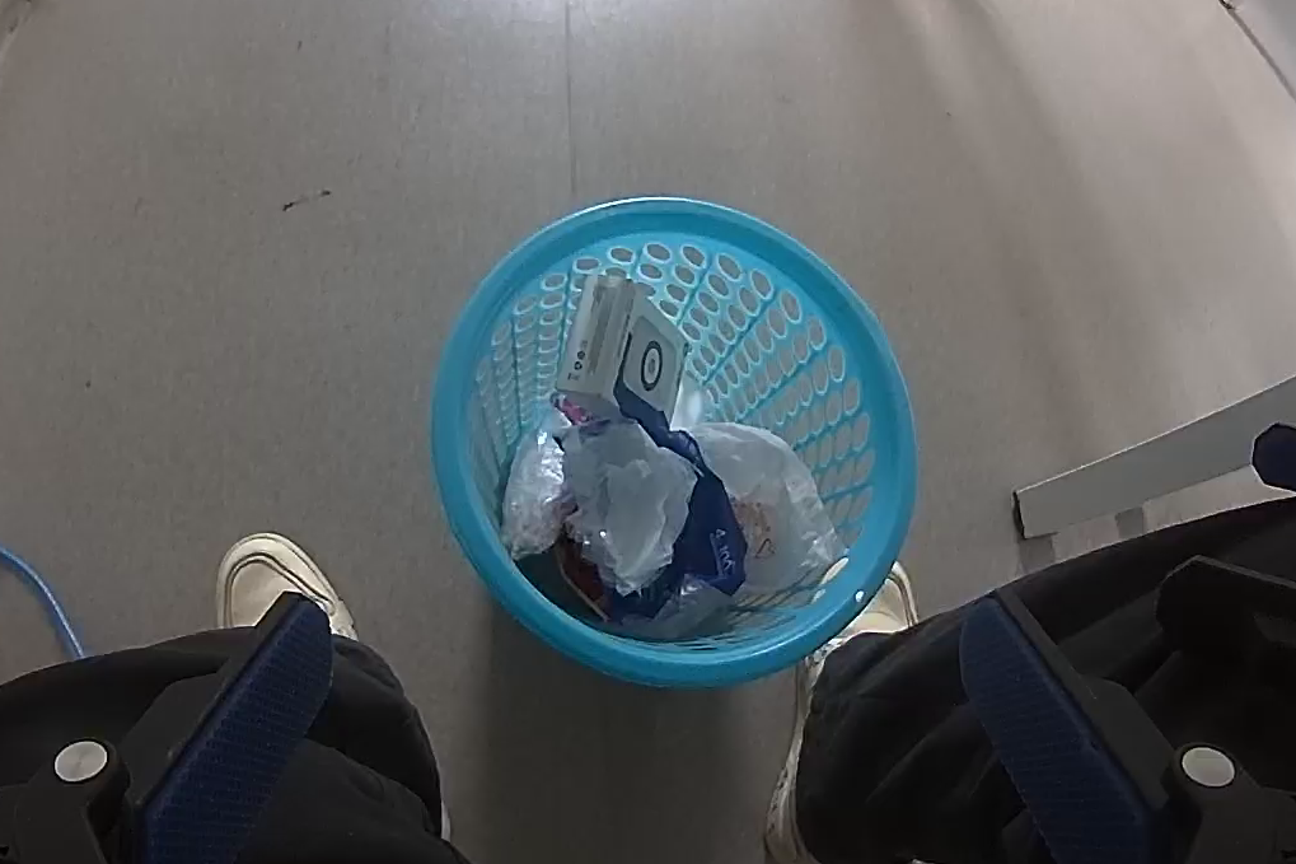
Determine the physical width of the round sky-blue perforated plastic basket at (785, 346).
26.7 cm.
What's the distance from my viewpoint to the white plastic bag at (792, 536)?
44.8 cm.
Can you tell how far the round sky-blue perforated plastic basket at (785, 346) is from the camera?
51.5 cm.
